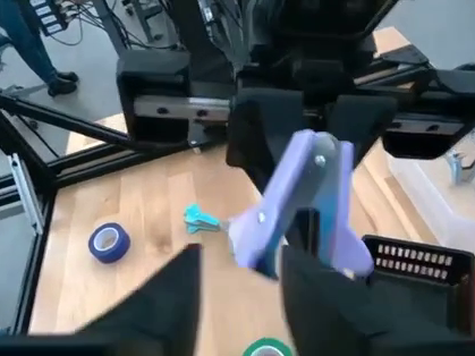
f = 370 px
1. Left or right: which direction should I push the black basket at pixel (423, 274) to widen its gap from the photo's centre line?
Right.
2. To move the purple staple remover off the picture by the shortest route, should it be slid right or left?
Right.
